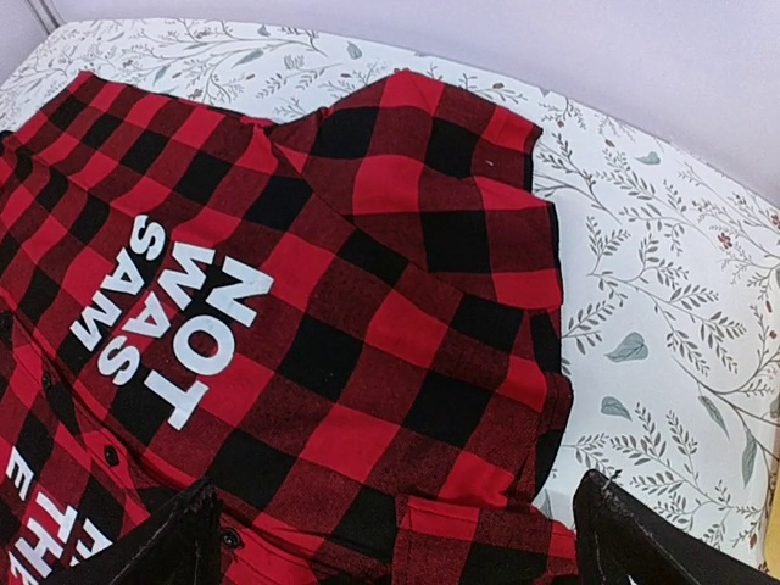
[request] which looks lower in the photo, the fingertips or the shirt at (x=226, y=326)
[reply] the fingertips
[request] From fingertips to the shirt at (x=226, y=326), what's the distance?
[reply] around 164 mm
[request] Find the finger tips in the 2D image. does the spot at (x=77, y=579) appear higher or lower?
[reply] lower
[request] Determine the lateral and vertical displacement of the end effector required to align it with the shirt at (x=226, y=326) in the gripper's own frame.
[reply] left 95 mm; down 26 mm
